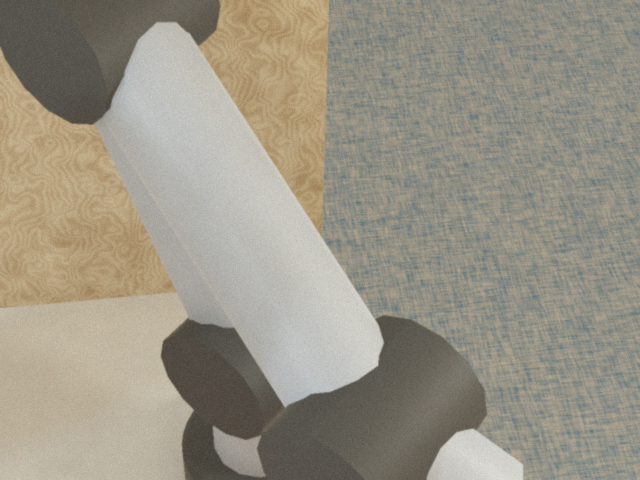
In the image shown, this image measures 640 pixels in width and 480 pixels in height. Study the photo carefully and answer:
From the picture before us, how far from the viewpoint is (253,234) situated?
1.901ft

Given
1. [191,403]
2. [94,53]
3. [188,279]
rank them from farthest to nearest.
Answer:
[191,403] → [188,279] → [94,53]

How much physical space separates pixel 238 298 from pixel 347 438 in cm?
8.8

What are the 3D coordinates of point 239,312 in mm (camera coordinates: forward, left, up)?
(587, 39, -35)

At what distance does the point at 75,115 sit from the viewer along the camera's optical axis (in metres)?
0.617

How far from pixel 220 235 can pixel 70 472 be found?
314 millimetres

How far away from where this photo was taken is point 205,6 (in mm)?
623

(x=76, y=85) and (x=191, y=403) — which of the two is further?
(x=191, y=403)

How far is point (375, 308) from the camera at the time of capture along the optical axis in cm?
197.4

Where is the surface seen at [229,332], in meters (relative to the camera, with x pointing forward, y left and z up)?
(0.685, 0.051, -0.053)

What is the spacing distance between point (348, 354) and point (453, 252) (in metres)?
1.507

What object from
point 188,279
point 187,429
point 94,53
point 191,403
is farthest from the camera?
point 187,429

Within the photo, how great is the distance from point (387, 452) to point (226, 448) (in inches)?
9.53

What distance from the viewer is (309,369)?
0.573m

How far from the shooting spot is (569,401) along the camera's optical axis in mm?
1853

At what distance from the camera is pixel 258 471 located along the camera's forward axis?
777 millimetres

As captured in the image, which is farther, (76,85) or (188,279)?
(188,279)

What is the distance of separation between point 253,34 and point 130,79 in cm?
19.3

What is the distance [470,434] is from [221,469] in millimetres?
245

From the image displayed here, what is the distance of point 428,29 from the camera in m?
2.501

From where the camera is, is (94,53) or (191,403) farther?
(191,403)

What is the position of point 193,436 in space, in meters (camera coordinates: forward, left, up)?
(0.802, 0.084, -0.131)

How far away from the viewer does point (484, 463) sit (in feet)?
1.907
